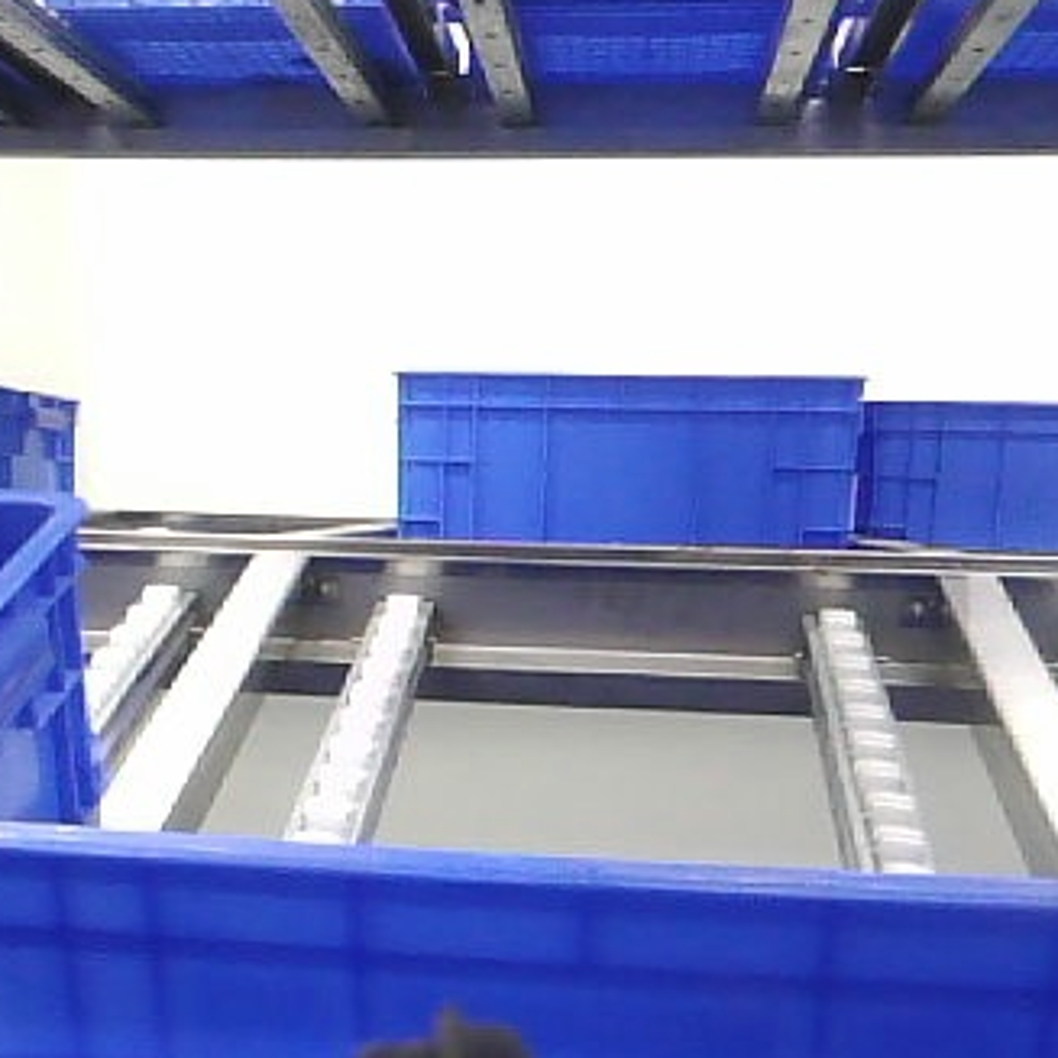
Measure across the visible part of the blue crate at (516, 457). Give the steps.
Real size: about 41.2 cm
Edges: (402, 459), (855, 459)
Size in pixels = 855 - 402 = 453 px
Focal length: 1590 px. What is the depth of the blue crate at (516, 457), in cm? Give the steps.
Depth = focal length * real size / size in pixels = 1590 * 41.2 / 453 = 144.6 cm
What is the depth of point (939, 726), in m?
1.065
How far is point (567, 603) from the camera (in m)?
1.141
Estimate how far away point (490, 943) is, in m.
0.479
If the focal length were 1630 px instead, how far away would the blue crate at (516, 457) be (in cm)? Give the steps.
Depth = focal length * real size / size in pixels = 1630 * 41.2 / 453 = 148.2 cm
